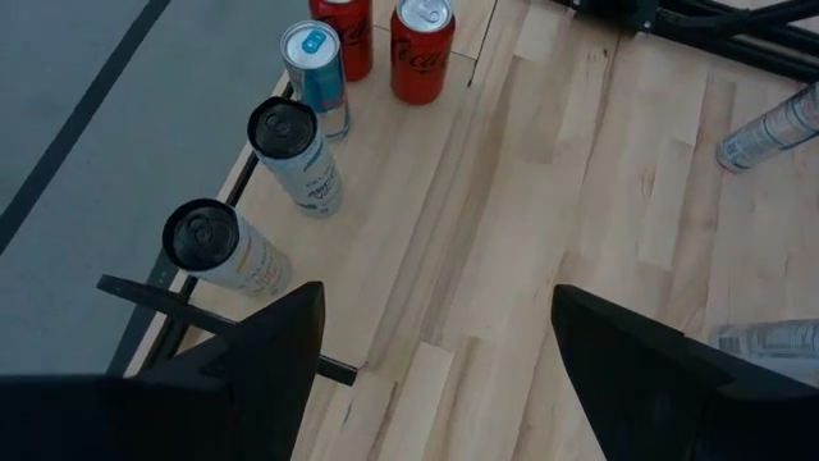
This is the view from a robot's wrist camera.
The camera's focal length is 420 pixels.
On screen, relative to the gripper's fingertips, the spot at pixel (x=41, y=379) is lower.
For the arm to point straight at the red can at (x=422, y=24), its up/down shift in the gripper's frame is 4.3 in up.
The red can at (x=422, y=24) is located 14.3 in from the end effector's fingertips.
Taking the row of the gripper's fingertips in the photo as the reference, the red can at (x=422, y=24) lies above it.
